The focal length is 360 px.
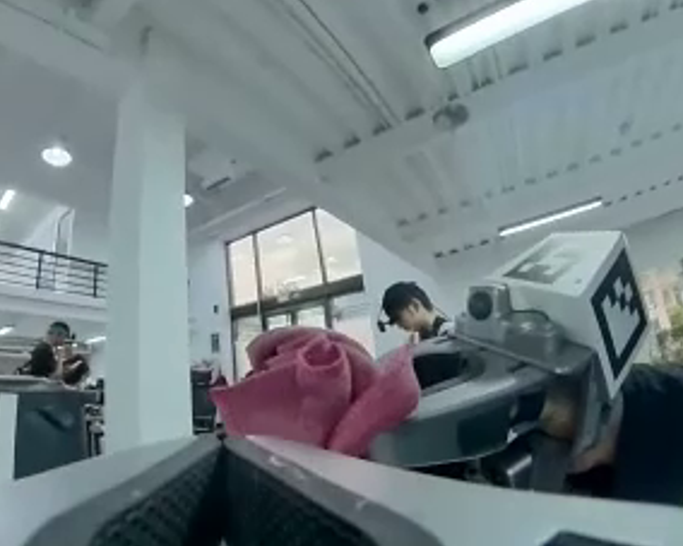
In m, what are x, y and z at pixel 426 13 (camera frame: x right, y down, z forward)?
(0.513, -1.289, 1.684)

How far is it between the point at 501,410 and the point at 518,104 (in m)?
2.641

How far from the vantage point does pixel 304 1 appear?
1.476 meters

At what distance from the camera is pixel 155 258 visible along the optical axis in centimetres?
114.1

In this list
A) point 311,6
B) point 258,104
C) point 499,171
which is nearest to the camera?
point 311,6

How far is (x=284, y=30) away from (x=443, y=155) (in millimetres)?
1894

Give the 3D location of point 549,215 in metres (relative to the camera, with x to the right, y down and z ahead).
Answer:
(2.271, -0.586, 3.960)

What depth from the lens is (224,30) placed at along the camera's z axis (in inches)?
59.29

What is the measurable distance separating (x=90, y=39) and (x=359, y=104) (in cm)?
167.3

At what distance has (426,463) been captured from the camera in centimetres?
16.5

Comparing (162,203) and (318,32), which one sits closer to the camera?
(162,203)

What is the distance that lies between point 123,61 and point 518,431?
5.760 feet

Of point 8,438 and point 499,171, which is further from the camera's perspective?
point 499,171

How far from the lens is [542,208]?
4086mm

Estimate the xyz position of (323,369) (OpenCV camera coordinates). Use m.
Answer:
(-0.006, 0.040, 0.151)

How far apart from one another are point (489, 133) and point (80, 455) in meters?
3.401

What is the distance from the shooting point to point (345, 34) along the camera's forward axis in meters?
1.726

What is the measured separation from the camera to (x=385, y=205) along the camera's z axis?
3.947m

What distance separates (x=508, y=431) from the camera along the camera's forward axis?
17.4cm

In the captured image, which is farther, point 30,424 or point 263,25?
point 263,25

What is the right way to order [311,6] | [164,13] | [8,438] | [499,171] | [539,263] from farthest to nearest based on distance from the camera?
[499,171] > [311,6] > [164,13] > [8,438] > [539,263]

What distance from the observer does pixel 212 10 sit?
4.531 ft

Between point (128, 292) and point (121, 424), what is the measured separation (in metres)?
0.458
